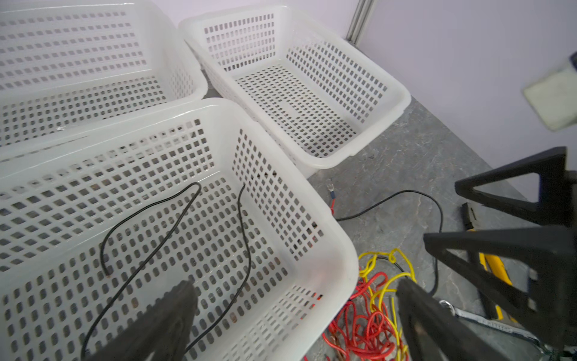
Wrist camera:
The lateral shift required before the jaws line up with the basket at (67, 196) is 241 mm to the left.
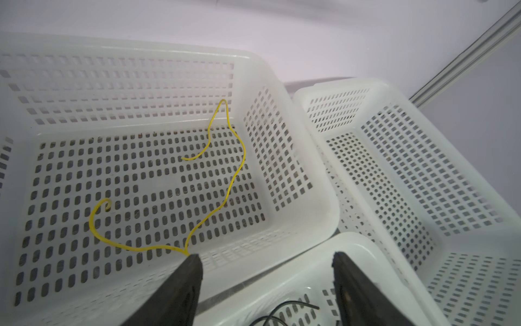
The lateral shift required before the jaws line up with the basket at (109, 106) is 204 mm to the left.
